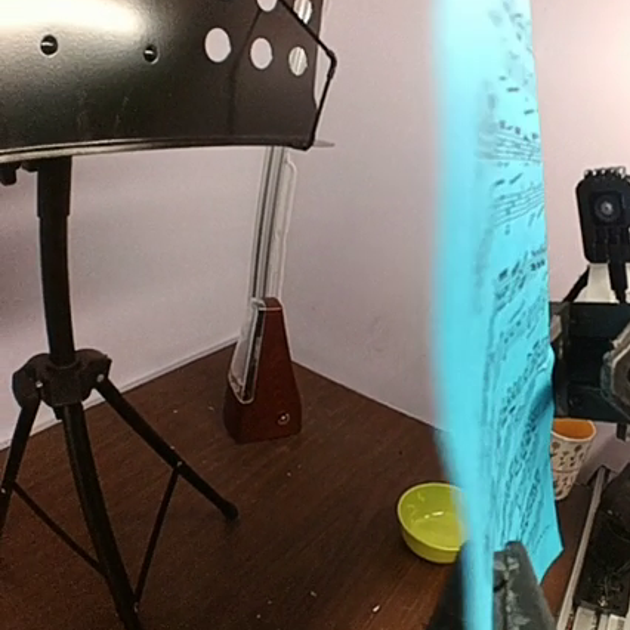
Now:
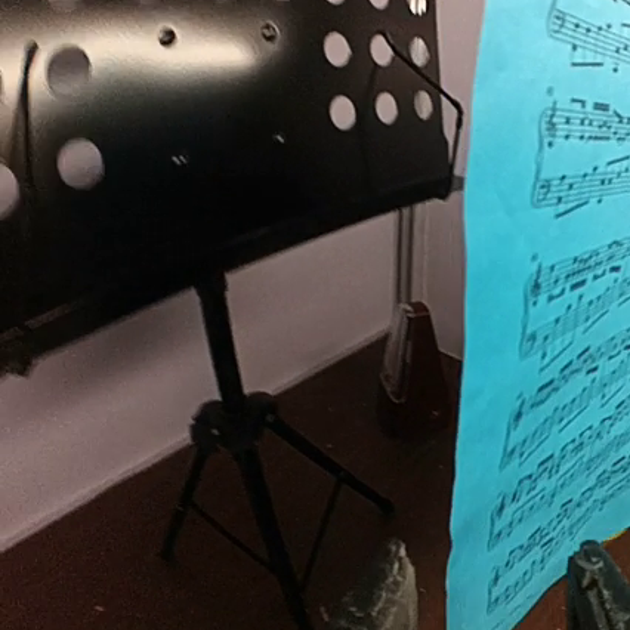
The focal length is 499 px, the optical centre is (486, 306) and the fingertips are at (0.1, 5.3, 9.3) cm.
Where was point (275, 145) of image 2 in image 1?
[144, 60]
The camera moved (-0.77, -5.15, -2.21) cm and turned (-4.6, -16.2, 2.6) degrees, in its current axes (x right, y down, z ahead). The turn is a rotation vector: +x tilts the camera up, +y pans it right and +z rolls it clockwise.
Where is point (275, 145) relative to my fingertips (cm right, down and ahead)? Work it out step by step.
Match in image 1: (144, 60)
Lens distortion: too large to triangulate
Depth by eye ≈ 25.6 cm
Right of the camera ≈ -11.9 cm
Down from the camera ≈ -9.1 cm
From the fingertips = (right, down, depth) − fingertips = (-11.9, -9.1, 25.6) − (0.1, 5.3, 9.3) = (-12.0, -14.4, 16.3) cm
Between the fingers? no
